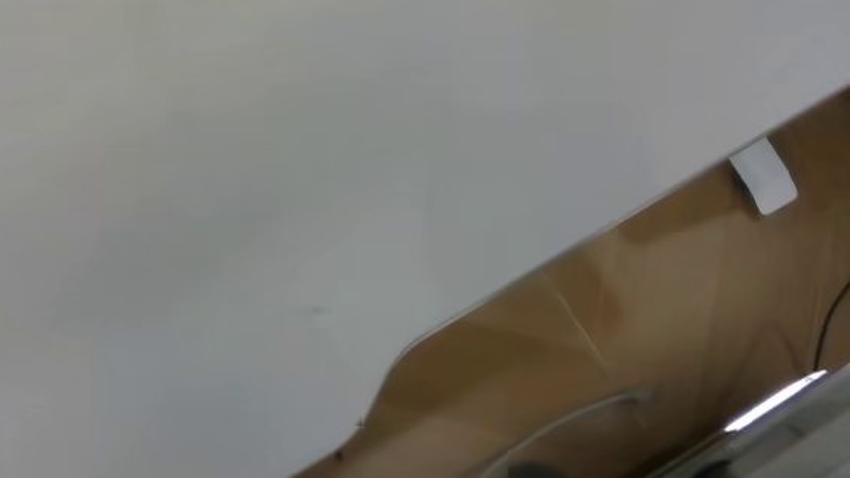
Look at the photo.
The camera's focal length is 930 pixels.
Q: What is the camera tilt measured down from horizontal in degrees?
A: 75 degrees.
